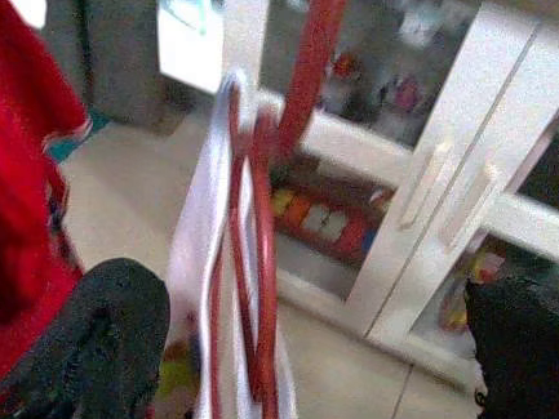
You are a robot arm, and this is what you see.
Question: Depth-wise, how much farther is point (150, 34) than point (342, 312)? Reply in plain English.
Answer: Point (150, 34) is farther by 150 mm.

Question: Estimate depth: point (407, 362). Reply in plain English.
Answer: It's 1006 mm away.

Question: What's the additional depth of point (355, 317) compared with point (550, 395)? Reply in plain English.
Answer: Point (355, 317) sits 888 mm further back.

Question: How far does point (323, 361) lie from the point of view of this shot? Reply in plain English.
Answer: Around 990 mm.

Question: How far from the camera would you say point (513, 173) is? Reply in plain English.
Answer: Somewhere near 650 mm.

